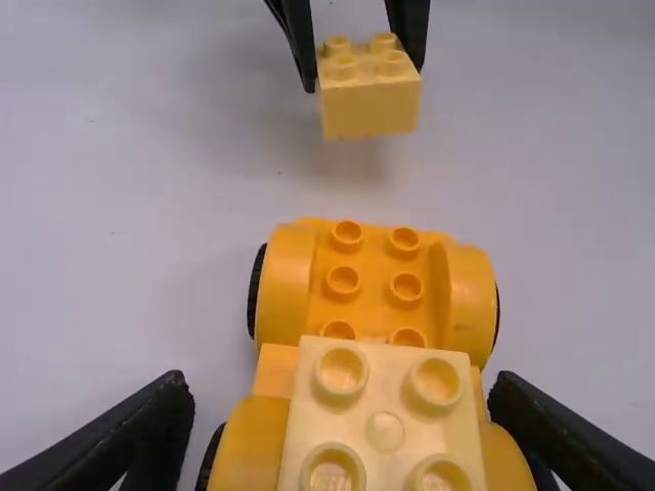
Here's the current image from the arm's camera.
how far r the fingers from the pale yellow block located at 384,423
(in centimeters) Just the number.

3.1

